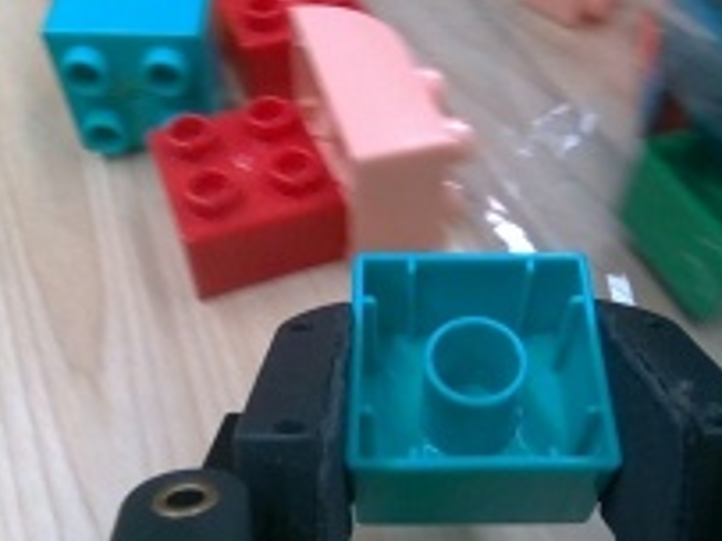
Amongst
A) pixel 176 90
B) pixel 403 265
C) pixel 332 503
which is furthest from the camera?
pixel 176 90

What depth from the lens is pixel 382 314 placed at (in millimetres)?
106

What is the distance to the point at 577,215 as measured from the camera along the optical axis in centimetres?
17.1

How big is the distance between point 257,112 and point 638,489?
0.111 m

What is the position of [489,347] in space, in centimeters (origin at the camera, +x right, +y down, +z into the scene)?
(1.6, 0.9, 9.4)

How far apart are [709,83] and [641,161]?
2.5cm

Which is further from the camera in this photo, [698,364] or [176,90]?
[176,90]

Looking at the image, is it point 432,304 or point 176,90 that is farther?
point 176,90

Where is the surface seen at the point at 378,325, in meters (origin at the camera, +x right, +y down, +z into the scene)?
(0.003, 0.008, 0.106)

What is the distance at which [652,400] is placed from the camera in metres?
0.075

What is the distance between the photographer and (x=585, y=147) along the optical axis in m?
0.184

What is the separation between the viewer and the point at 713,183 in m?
0.143

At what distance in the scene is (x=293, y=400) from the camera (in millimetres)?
77

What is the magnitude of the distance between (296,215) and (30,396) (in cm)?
5.9

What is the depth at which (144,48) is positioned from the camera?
161 millimetres

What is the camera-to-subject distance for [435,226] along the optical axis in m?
0.152

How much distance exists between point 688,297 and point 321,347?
0.094 m
